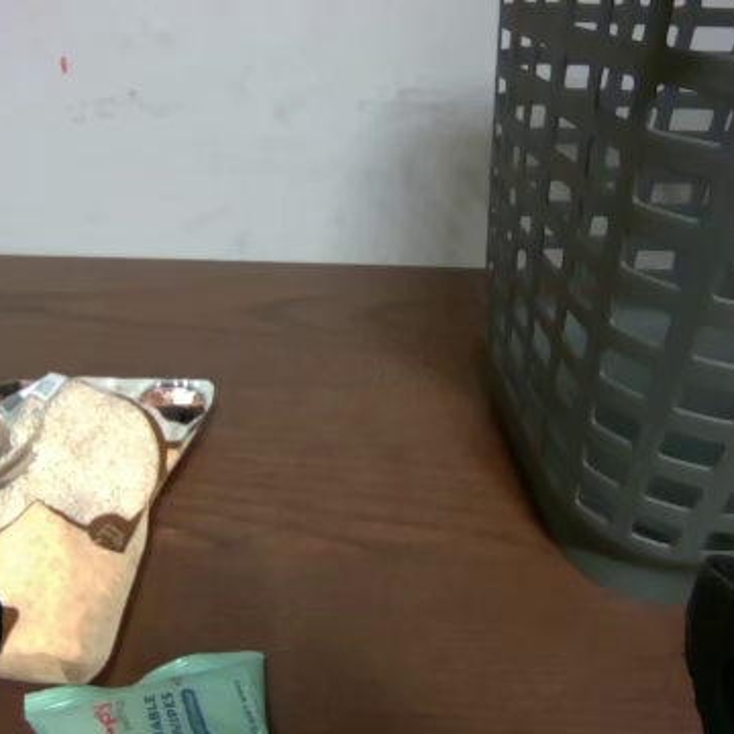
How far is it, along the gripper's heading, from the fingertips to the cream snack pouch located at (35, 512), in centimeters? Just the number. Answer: 17.7
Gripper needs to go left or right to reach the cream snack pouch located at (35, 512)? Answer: left
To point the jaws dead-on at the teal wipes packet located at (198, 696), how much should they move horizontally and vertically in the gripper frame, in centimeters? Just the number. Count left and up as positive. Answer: 3.8, -12.8
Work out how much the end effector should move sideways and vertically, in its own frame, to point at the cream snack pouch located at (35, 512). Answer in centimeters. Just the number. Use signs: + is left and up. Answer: 12.8, -12.4
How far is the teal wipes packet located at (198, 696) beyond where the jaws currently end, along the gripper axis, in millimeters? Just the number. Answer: 83
